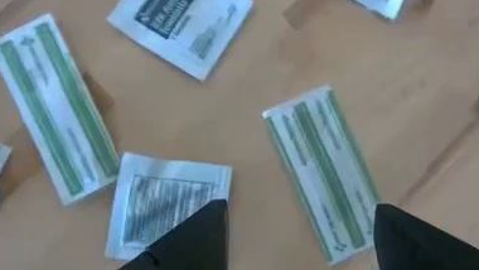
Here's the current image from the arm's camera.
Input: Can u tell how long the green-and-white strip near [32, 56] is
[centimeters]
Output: Probably 8.9 cm.
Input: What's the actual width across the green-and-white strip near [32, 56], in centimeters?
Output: The green-and-white strip near [32, 56]: about 3.4 cm.
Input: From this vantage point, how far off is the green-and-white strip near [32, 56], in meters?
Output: It's about 0.202 m away.
